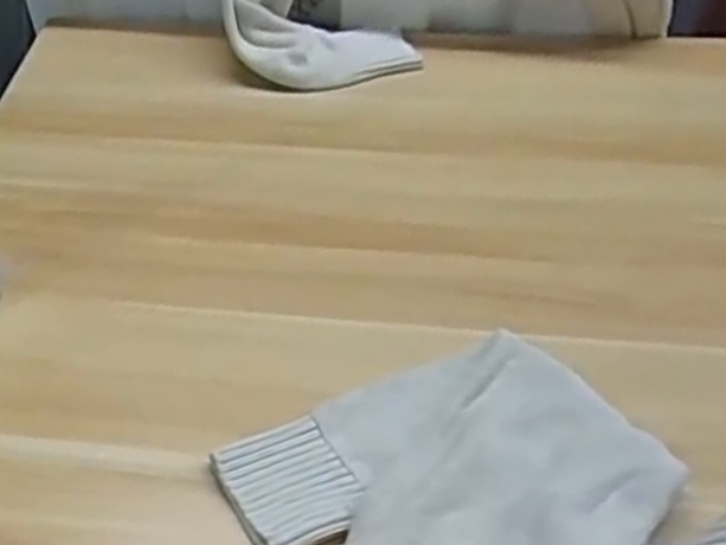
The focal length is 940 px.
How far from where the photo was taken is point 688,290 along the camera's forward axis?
738 millimetres

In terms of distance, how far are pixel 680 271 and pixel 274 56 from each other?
1.332 feet

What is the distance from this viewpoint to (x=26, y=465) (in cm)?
55.2

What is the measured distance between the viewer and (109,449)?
1.868 ft

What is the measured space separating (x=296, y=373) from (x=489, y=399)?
12.2 cm

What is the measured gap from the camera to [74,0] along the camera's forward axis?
981mm

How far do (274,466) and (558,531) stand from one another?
16.2 centimetres

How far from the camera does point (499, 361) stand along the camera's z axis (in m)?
0.64

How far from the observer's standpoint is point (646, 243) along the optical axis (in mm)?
745

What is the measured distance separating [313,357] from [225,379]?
0.06m

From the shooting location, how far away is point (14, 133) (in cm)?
84.4

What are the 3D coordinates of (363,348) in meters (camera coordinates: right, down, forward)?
(-0.005, 0.052, 0.653)

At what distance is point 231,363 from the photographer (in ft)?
2.04

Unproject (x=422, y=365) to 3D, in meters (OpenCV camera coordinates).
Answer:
(0.034, 0.062, 0.642)

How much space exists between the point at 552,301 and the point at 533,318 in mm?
18

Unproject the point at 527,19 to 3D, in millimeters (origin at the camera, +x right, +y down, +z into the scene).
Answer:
(158, -259, 1020)

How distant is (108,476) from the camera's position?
553 millimetres
